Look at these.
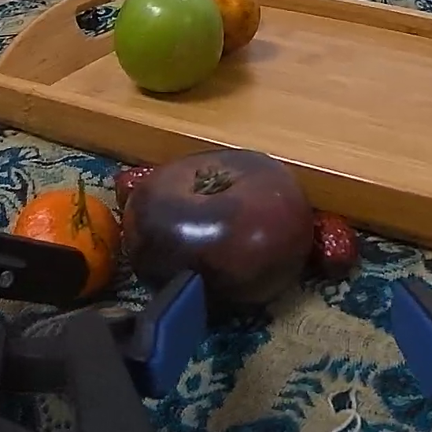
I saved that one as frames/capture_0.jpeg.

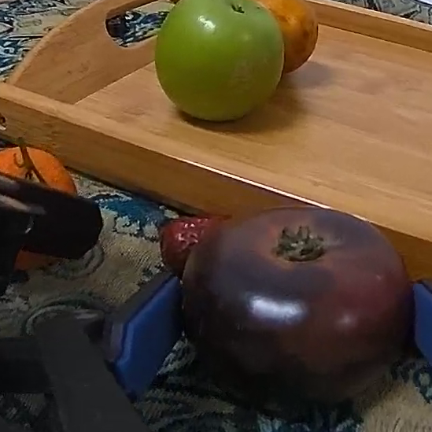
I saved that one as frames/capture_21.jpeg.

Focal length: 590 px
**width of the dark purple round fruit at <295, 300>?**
55 mm

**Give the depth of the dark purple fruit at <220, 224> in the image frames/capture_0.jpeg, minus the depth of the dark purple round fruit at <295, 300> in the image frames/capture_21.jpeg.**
56 mm

